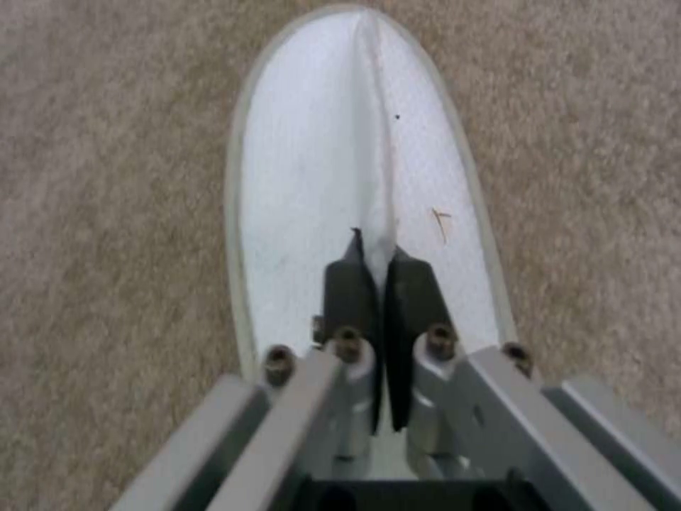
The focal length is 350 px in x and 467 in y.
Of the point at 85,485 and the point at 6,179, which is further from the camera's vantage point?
the point at 6,179

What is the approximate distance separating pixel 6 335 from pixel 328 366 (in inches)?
7.16

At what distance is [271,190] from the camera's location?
0.560 ft

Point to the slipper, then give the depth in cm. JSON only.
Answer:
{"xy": [319, 156], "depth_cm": 17.1}

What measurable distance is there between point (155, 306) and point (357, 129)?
0.376 feet

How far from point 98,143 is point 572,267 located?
25.5 cm

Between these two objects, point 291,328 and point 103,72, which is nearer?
point 291,328

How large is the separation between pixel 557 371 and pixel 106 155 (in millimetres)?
243

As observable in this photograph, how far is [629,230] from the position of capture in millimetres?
144

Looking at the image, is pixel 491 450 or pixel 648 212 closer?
pixel 491 450

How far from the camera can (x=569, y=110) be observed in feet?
0.554

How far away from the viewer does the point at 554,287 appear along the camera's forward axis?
0.140 metres

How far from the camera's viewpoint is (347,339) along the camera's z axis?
3.64 inches

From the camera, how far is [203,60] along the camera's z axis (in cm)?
22.0

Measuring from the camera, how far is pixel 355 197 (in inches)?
6.26

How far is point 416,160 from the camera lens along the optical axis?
16.1cm

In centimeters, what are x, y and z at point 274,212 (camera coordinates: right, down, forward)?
(-3.3, -1.6, 16.7)

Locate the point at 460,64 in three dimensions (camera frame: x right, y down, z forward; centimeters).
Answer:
(6.4, -7.9, 18.9)
